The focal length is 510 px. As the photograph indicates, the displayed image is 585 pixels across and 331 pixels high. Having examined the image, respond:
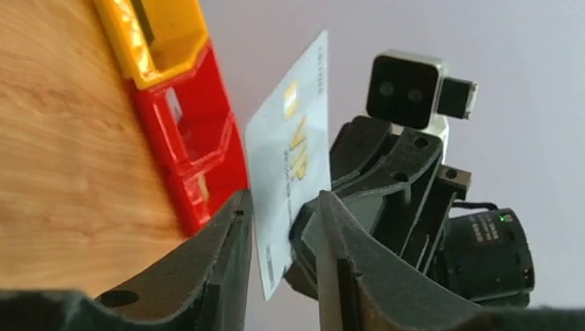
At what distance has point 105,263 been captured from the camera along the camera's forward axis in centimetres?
47.6

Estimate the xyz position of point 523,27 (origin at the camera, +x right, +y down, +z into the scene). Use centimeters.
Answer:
(38.1, -22.8, 82.0)

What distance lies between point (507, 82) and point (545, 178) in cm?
16.5

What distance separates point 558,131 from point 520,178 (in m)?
0.098

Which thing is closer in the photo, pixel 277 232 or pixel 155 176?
pixel 277 232

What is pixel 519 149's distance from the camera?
0.796 meters

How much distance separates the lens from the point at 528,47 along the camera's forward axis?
81.4cm

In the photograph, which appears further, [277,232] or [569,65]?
[569,65]

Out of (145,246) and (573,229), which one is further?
(573,229)

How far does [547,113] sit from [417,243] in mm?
653

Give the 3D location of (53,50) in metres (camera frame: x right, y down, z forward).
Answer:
(-0.218, -0.105, 0.450)

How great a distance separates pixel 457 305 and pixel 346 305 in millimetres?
20

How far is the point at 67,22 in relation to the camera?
0.482 m

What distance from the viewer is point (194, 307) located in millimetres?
69

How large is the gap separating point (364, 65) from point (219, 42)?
10.33 inches

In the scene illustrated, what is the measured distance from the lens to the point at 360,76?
2.769 ft

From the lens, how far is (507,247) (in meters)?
0.313

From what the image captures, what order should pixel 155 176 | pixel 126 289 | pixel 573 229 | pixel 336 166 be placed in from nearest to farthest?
pixel 126 289 → pixel 336 166 → pixel 155 176 → pixel 573 229

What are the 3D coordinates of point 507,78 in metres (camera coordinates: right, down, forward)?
(0.349, -0.142, 0.813)

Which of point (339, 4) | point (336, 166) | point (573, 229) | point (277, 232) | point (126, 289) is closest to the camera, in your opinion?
point (126, 289)

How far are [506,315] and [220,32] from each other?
913 millimetres

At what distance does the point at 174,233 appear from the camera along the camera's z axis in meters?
0.657

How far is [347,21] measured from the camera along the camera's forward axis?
863 millimetres
